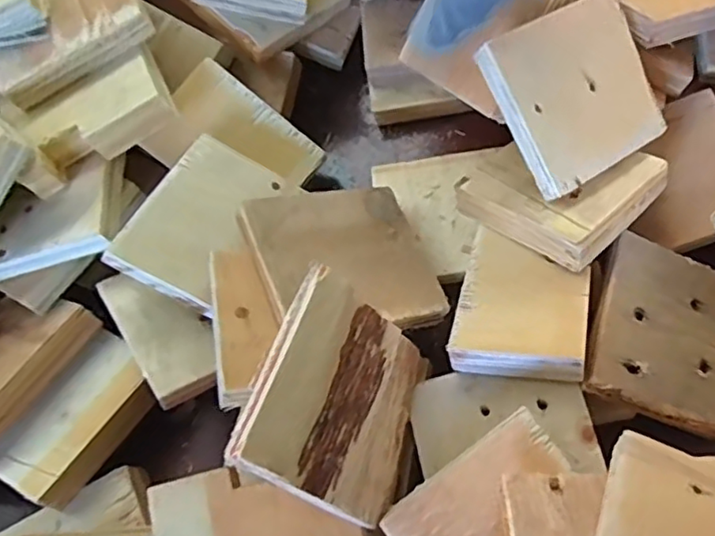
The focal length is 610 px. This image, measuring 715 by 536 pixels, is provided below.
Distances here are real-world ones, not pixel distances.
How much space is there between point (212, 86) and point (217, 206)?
0.082 m

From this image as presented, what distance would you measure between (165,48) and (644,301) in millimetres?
341

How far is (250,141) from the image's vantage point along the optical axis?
1.324 feet

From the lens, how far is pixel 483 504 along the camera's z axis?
27.1 cm

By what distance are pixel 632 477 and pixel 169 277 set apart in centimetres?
25.3

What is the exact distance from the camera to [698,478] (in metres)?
0.232

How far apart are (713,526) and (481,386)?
12.9cm

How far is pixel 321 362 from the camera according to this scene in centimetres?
27.7

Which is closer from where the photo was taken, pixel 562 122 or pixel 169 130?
pixel 562 122

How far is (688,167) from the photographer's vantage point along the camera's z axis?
0.341 m

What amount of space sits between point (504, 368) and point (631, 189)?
11.9cm

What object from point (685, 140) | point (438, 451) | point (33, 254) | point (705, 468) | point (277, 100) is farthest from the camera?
point (277, 100)

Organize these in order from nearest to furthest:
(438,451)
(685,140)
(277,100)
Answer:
(438,451) → (685,140) → (277,100)

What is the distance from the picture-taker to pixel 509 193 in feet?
1.102

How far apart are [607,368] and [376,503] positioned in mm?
130

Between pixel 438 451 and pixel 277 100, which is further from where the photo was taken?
pixel 277 100

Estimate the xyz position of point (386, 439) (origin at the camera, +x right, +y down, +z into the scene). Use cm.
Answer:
(1.6, 8.4, 30.0)

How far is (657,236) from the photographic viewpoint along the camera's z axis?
336 mm

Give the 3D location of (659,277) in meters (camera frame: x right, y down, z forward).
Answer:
(0.165, 0.005, 0.308)

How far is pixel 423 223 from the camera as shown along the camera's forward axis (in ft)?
1.265

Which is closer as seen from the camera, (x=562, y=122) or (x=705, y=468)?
(x=705, y=468)

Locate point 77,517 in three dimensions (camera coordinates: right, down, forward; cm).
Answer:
(-14.4, 13.5, 36.2)

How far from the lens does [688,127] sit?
345 mm
